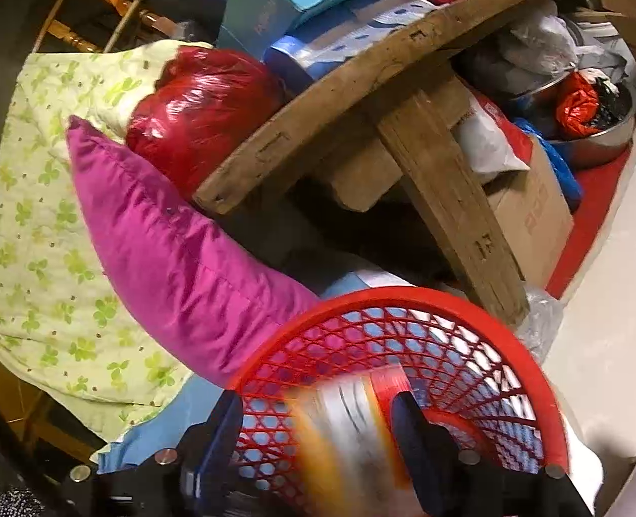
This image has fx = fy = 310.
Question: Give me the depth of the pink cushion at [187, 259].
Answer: 23.0 cm

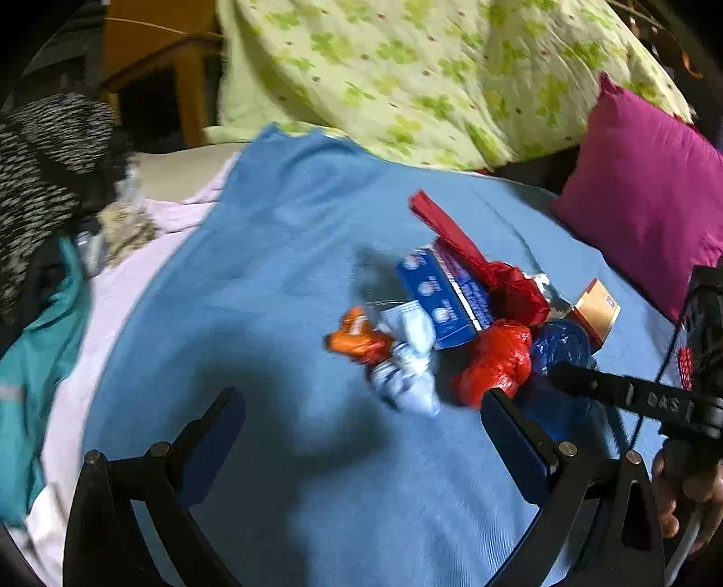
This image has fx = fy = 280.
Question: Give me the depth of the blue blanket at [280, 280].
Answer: 28.5 cm

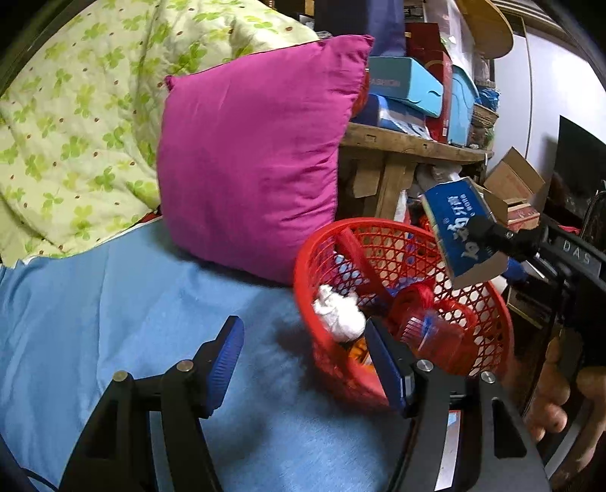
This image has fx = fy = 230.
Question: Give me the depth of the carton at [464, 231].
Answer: 15.1 cm

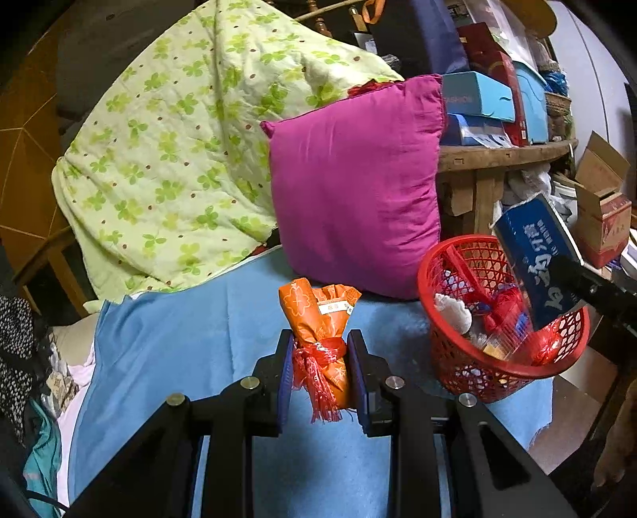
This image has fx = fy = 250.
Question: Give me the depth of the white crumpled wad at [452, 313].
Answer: 24.6 cm

